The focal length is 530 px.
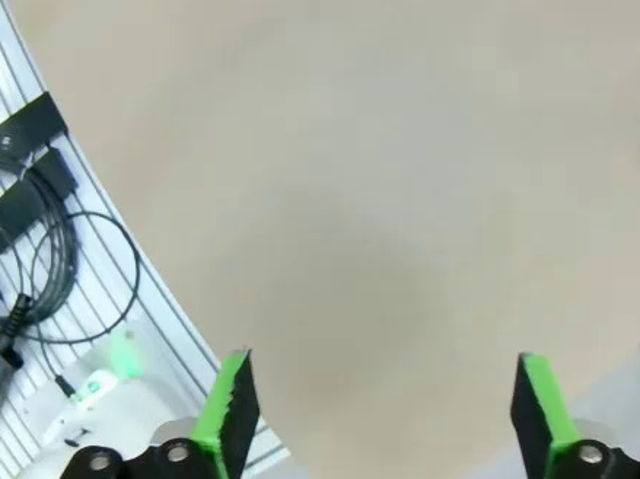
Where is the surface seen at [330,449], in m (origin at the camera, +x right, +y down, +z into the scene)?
(0.007, 0.186, 0.444)

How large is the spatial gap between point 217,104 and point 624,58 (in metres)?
0.369

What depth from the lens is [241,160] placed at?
0.437 m

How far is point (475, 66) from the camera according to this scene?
1.370 feet

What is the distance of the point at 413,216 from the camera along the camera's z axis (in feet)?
1.407

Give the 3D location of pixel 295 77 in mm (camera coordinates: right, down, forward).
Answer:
(-22, -136, 430)

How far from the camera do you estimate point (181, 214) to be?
443 millimetres

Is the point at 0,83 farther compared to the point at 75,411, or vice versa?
the point at 0,83

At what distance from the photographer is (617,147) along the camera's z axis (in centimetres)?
41.1

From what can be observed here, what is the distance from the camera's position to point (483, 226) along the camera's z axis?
0.425m

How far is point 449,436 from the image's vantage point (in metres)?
0.436

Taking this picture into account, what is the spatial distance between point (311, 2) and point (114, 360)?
459 millimetres

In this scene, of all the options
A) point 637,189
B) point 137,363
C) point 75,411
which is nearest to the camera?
point 637,189

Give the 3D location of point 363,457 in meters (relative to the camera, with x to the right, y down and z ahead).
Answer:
(0.037, 0.195, 0.443)

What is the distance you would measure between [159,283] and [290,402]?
24.7cm

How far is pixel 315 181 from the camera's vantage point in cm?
43.3

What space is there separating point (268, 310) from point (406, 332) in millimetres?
116

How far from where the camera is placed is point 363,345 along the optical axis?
0.437m

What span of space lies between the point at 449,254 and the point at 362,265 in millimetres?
73

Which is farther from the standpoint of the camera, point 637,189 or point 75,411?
point 75,411

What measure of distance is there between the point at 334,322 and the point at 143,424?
25.2 centimetres

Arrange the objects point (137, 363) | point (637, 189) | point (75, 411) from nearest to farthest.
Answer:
1. point (637, 189)
2. point (75, 411)
3. point (137, 363)

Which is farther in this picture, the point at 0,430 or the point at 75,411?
the point at 0,430
